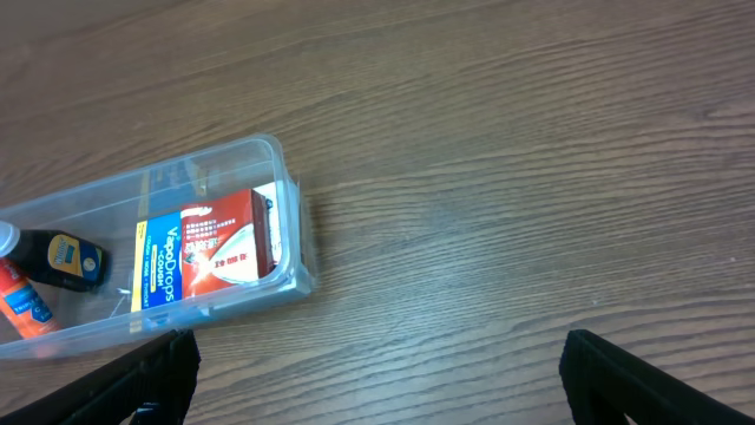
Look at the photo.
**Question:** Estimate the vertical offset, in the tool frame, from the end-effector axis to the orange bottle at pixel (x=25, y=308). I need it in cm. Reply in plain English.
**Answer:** The up/down move of the end effector in its own frame that lines it up with the orange bottle at pixel (x=25, y=308) is 16.2 centimeters down.

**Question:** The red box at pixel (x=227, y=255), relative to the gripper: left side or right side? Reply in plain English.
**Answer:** Aligning the TCP with the red box at pixel (x=227, y=255) requires a shift to the left.

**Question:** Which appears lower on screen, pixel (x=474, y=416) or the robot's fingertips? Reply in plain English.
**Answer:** In the picture, pixel (x=474, y=416) appears lower than the robot's fingertips.

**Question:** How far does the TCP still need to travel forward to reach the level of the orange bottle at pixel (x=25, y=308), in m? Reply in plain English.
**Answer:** Along where the gripper points, the separation between its tips and the orange bottle at pixel (x=25, y=308) is 0.213 meters.

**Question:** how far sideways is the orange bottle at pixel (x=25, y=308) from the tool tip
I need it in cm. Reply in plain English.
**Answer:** Laterally, the orange bottle at pixel (x=25, y=308) lies away from the gripper tips by 33.1 centimeters left.

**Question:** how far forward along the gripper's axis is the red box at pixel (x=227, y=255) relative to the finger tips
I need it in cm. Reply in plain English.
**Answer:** The gripper's remaining advance to be level with the red box at pixel (x=227, y=255) is 20.2 centimeters.

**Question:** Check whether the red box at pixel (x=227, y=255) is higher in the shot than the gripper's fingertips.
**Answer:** Yes.

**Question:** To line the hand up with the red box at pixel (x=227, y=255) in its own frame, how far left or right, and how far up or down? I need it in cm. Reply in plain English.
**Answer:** The sideways and vertical offset from the gripper's axis to the red box at pixel (x=227, y=255) is 12.4 centimeters left and 9.5 centimeters down.

